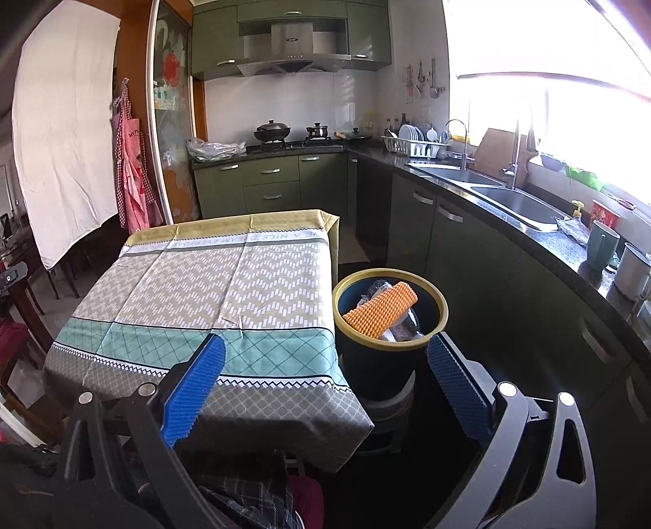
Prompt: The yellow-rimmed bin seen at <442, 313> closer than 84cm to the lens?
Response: yes

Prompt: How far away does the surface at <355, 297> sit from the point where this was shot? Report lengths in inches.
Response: about 21.8in

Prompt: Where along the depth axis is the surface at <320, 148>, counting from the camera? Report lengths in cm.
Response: about 184.3cm

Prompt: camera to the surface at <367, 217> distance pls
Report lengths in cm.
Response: about 163.8cm

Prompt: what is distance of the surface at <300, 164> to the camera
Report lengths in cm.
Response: about 188.4cm

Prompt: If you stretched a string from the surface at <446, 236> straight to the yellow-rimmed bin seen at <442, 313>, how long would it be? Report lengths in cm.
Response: about 44.3cm

